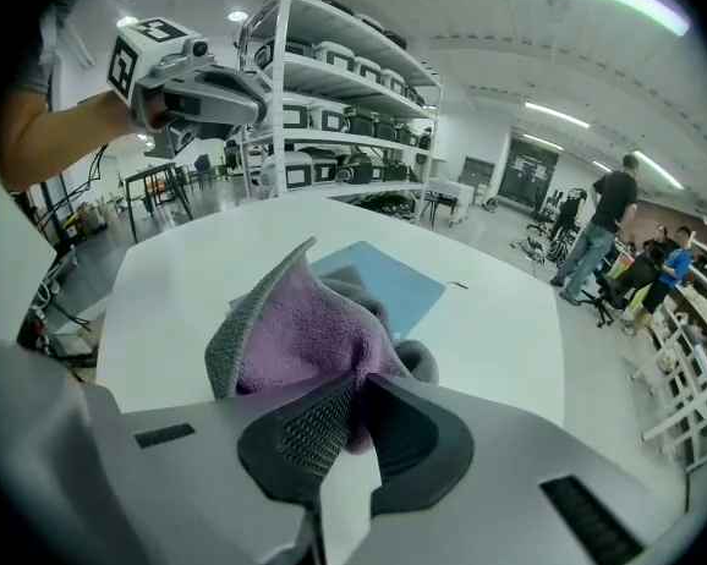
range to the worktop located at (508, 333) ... 17.9 centimetres
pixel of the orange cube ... Not in frame
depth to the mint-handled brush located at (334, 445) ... Not in frame
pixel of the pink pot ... Not visible
